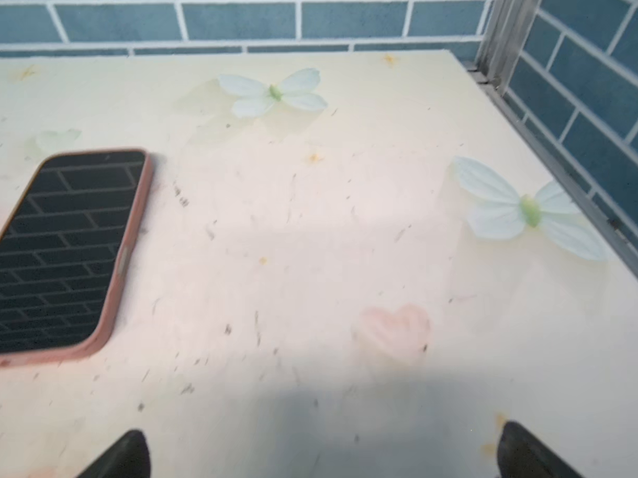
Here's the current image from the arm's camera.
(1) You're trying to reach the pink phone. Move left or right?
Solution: left
